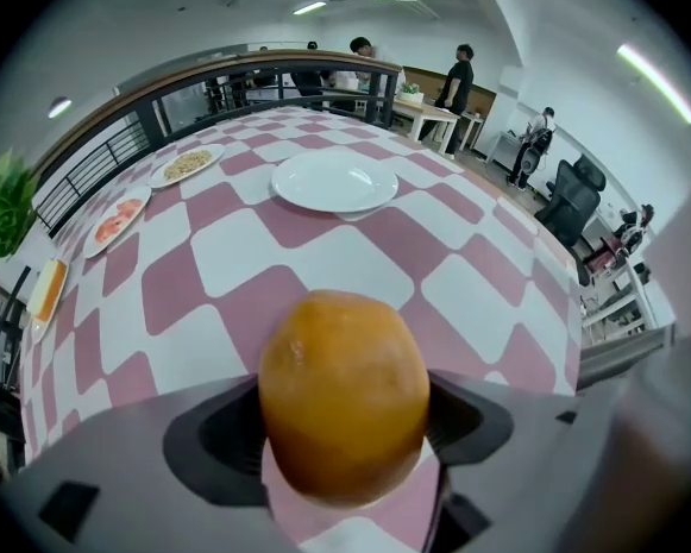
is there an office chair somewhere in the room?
yes, there's a black office chair over on the right.

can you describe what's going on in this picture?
a gripper is holding a rounded orange-brown object over a table with a pink and white checkered covering. several white dishes sit on the table, some with food-like items on them. behind it is a bright office-like room with a few people, desks and chairs.

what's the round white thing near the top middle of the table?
an empty white plate

What's the straight distance from the food at pixel (343,390) over to the spot at (219,352)? In mm, please.
91

Estimate the true distance between the spot at (258,239) and the spot at (345,406). In mm, please.
149

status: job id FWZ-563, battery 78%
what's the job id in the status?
the job id is FWZ-563.

How far is the spot at (421,303) from where the picture was taken? In mm, please.
134

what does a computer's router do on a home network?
it passes data between the devices at home and the internet.

How far is the spot at (491,188) to the spot at (421,303)? In mm, please.
334

